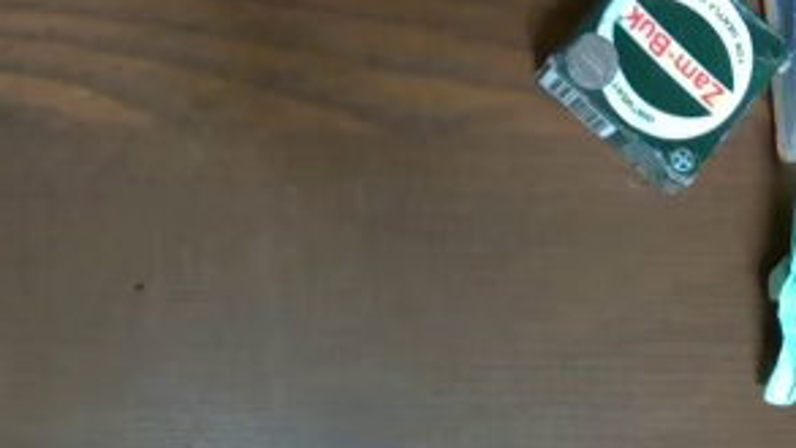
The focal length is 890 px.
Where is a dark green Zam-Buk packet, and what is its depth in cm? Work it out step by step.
Pixel: (672, 58)
Opposite edges: (600, 3), (735, 122)
Apparent size = √((735 − 600)² + (122 − 3)²) = 180 px
Physical size ≈ 6.1 cm
Depth = focal length × physical size / apparent size = 890 × 6.1 / 180 = 30.2 cm
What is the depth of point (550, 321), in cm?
32.1
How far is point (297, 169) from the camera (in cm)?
30.4
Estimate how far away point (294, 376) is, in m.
0.308
